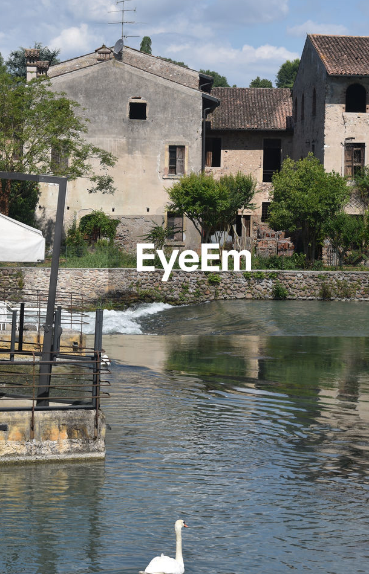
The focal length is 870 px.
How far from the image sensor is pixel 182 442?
45.4 ft

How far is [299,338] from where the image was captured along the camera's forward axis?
2811cm

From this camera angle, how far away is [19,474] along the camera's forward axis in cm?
1138

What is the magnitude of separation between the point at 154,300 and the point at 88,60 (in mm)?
15448

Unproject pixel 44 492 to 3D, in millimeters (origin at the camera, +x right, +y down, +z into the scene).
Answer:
(-1738, 2546, 10839)

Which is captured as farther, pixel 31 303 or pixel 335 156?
pixel 335 156

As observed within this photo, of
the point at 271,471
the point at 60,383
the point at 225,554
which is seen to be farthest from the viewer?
the point at 60,383

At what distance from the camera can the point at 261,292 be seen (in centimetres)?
3760

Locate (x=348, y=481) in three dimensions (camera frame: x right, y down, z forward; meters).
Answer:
(2.22, 2.62, 11.80)

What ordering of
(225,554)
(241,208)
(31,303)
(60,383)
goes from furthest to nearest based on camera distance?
(241,208)
(31,303)
(60,383)
(225,554)

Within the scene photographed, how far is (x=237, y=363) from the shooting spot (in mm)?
22851

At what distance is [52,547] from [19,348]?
7.49 metres

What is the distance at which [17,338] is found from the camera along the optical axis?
20.5 m

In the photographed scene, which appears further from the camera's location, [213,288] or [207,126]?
[207,126]

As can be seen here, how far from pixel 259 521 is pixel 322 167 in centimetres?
3094

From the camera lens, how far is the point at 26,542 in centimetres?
933

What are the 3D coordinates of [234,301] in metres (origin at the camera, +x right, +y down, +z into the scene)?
(2.10, 0.62, 36.58)

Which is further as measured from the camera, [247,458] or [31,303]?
[31,303]

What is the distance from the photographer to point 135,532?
977cm

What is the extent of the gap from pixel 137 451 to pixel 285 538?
3.91 metres

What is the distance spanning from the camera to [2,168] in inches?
1488

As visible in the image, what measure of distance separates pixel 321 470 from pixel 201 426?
3.14 metres

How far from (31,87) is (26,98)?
67cm
